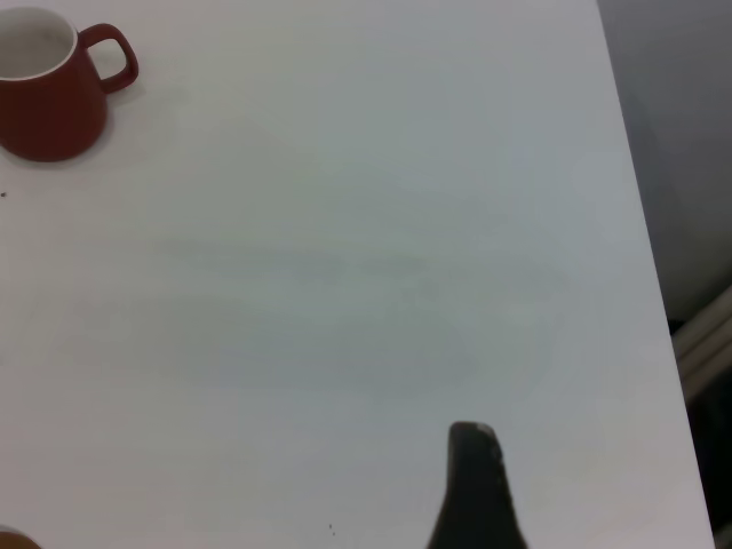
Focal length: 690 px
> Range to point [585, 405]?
49.7 cm
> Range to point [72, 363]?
48.1 cm
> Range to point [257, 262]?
53.3 cm
